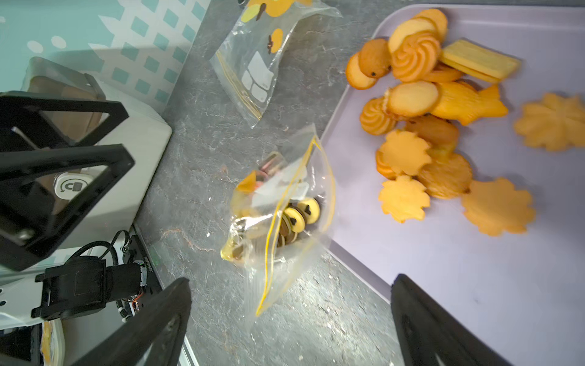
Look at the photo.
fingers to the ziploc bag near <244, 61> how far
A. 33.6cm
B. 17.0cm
A

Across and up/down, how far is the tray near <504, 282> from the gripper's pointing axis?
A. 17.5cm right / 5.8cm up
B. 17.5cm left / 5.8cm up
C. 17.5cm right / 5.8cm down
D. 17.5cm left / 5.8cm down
C

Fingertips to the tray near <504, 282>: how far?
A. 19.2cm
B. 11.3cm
A

